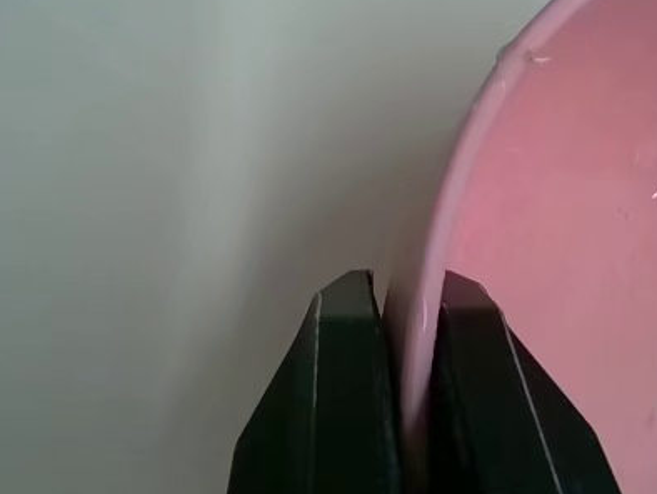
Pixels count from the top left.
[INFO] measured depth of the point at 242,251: 13.0cm
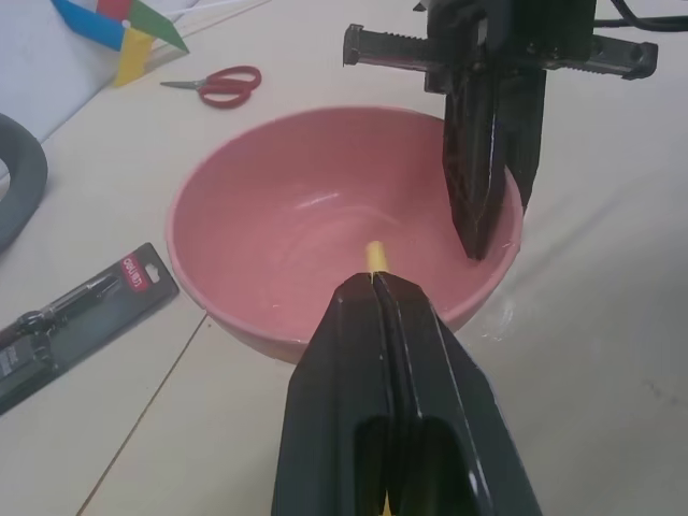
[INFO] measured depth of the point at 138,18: 54.3cm
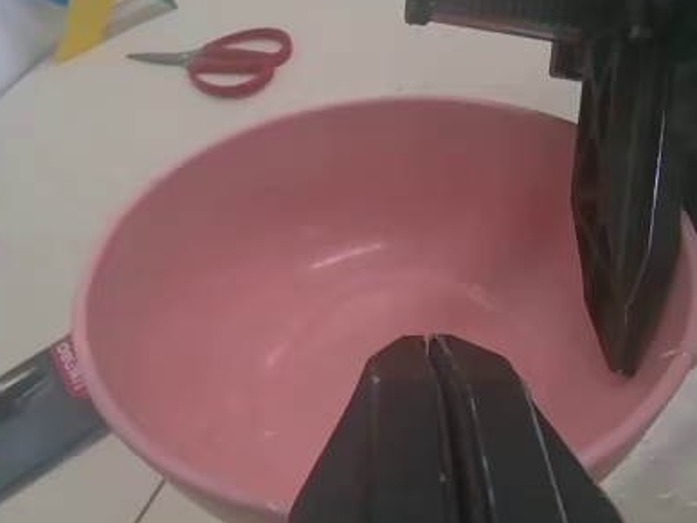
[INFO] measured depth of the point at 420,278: 20.7cm
